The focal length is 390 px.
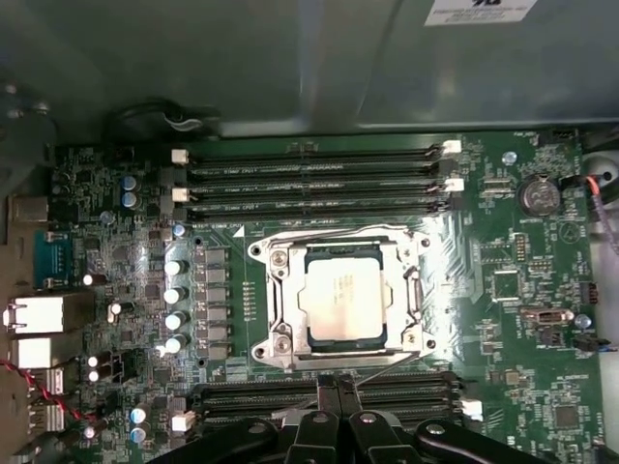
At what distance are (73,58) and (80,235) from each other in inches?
4.24

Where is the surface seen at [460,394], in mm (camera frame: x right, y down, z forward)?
(79, 82, 197)

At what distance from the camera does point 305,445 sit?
0.091m

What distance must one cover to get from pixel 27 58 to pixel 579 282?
10.99 inches

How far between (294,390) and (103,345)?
10.7 centimetres

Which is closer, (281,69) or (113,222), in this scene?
(281,69)

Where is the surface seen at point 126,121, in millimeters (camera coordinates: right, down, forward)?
(-88, -56, 184)

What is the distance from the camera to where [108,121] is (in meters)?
0.178

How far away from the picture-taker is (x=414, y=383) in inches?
8.13

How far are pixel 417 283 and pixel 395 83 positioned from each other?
104 mm

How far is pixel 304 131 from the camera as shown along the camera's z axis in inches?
8.47

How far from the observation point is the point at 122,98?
0.543 feet

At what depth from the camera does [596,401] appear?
21.2 cm

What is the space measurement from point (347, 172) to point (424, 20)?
0.101 meters

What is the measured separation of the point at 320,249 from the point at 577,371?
16.0 cm

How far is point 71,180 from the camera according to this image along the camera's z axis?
21.2 centimetres

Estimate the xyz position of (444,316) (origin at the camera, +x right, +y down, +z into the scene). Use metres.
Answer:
(0.075, 0.044, 0.212)

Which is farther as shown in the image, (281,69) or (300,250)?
(300,250)

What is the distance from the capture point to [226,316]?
8.07 inches

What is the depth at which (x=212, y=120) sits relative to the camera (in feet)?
0.652
